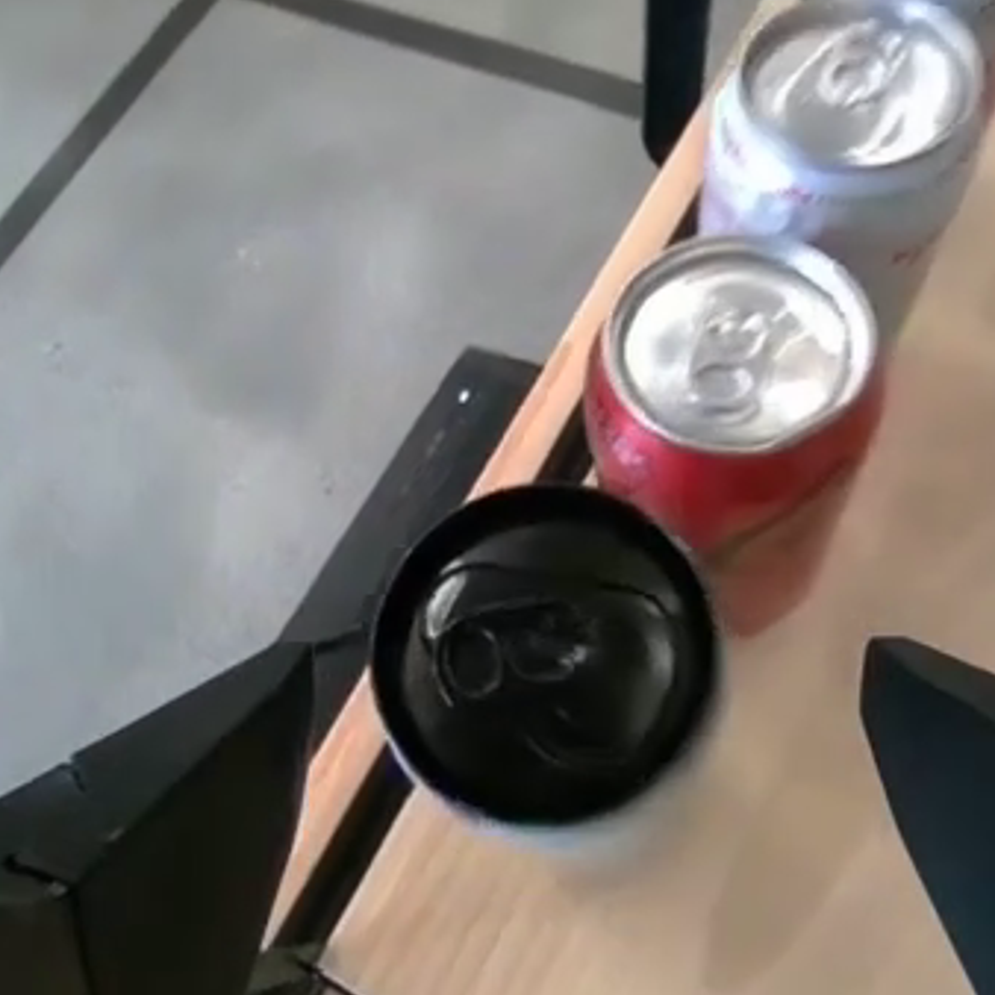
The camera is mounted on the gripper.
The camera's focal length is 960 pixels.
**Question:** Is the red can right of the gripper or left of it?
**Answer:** right

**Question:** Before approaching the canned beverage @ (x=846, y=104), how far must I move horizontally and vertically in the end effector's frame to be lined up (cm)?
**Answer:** 6.7 centimetres to the right, then 7.1 centimetres up

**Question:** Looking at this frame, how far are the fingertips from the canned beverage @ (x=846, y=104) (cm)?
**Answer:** ~17.4 centimetres

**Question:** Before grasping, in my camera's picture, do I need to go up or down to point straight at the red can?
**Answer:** up

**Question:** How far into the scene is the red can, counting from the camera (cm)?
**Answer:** ~19.5 centimetres

